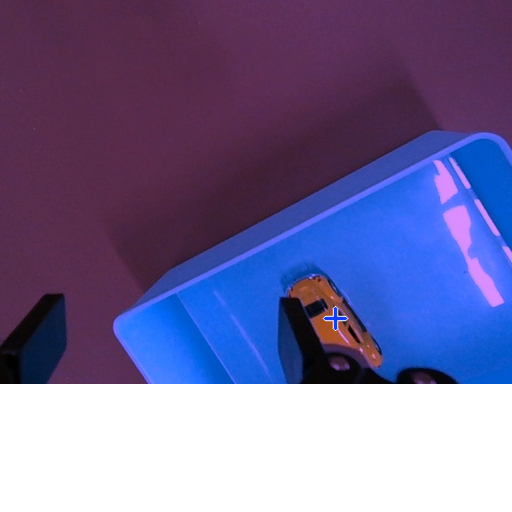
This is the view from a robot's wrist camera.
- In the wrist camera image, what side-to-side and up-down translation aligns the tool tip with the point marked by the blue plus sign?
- Right 12.9 cm and down 10.2 cm
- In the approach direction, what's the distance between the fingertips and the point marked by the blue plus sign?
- 18.6 cm
